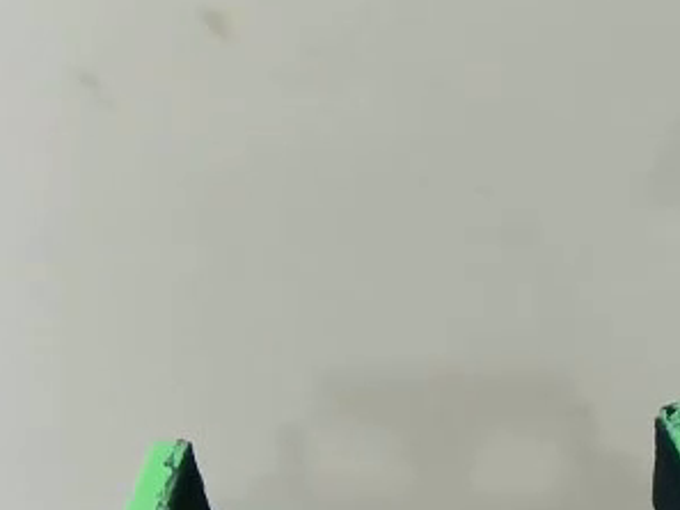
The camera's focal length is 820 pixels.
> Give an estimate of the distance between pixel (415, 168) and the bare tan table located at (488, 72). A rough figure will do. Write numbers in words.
four centimetres
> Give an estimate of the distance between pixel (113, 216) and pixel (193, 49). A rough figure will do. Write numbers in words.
seven centimetres
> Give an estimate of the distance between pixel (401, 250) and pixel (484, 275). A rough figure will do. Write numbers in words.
three centimetres
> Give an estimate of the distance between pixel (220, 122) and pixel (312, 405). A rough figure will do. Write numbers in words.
eleven centimetres
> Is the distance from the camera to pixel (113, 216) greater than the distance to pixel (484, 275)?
yep
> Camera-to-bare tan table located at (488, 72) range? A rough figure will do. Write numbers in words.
twenty-eight centimetres
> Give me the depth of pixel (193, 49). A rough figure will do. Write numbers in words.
thirty-two centimetres
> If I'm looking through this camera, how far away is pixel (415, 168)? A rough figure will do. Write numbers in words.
twenty-eight centimetres
